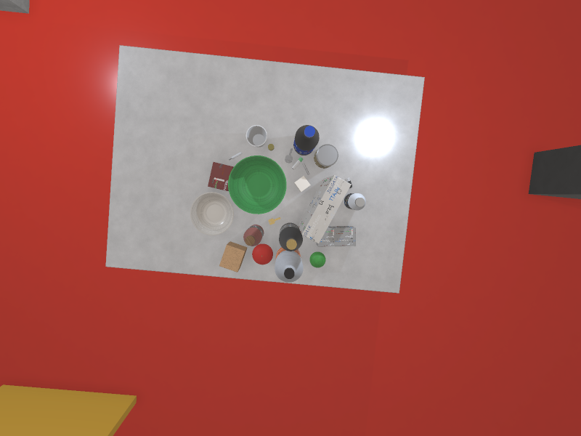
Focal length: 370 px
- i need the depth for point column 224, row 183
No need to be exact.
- 1.3 m
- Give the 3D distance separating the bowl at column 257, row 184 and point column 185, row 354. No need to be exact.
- 1.2 m
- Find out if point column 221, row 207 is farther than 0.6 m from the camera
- yes
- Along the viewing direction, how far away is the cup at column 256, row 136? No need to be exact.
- 1.3 m
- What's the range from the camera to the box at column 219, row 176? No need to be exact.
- 1.3 m
